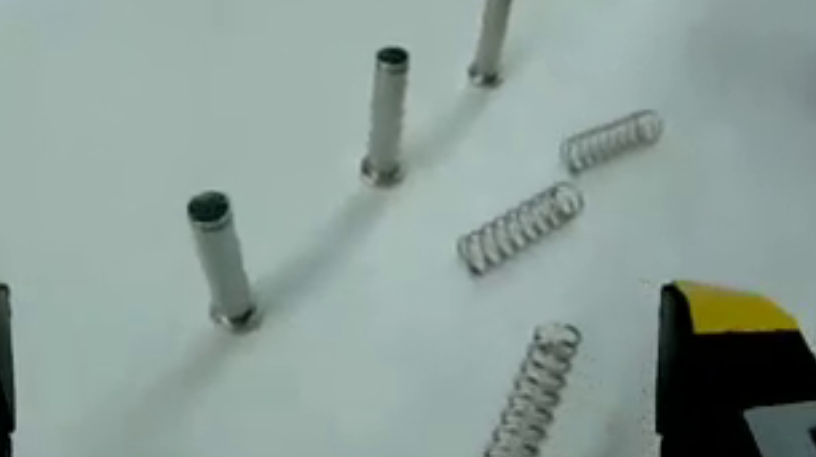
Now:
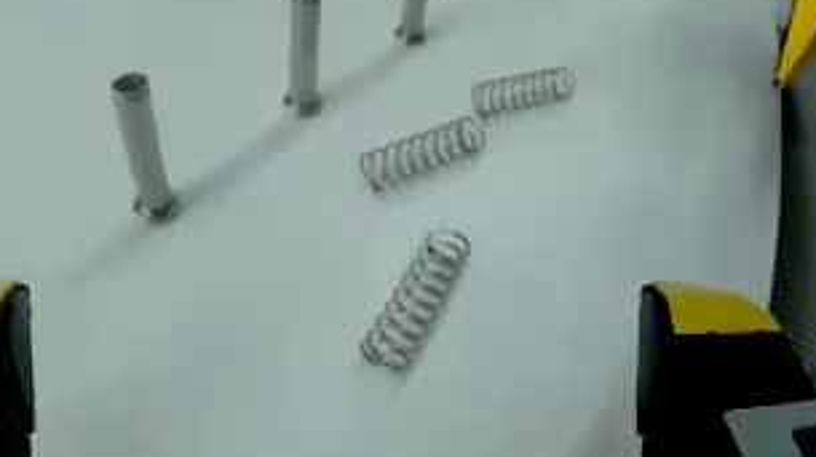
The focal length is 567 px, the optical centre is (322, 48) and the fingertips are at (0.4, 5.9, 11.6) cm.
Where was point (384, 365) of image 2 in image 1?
out of view
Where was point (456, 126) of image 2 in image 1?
[550, 193]
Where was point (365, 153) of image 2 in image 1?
[462, 236]
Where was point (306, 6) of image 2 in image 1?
[392, 75]
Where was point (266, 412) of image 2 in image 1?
out of view
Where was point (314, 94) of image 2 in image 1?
[394, 162]
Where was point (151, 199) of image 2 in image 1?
[229, 307]
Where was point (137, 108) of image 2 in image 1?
[218, 236]
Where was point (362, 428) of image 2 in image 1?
out of view
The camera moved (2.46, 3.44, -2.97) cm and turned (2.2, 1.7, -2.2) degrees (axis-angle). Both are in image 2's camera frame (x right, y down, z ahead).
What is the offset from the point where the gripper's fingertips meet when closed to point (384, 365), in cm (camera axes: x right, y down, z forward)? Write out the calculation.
Match in image 1: out of view, so can't triangulate
Depth ≈ 15.2 cm
Right of the camera ≈ 1.9 cm
Down from the camera ≈ 9.6 cm
From the fingertips = (right, down, depth) - fingertips = (1.9, 9.6, 15.2) - (0.4, 5.9, 11.6) = (1.5, 3.7, 3.6) cm
Between the fingers? no
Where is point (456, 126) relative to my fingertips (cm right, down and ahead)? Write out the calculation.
Match in image 1: (550, 193)
Lens distortion: too large to triangulate
Depth ≈ 23.3 cm
Right of the camera = (x - centre x) * depth / focal length = (456 - 322) * 23.3 / 567 = 5.5 cm
Down from the camera = (y - centre y) * depth / focal length = (126 - 48) * 23.3 / 567 = 3.2 cm
From the fingertips = (right, down, depth) - fingertips = (5.5, 3.2, 23.3) - (0.4, 5.9, 11.6) = (5.1, -2.7, 11.7) cm
Between the fingers? no
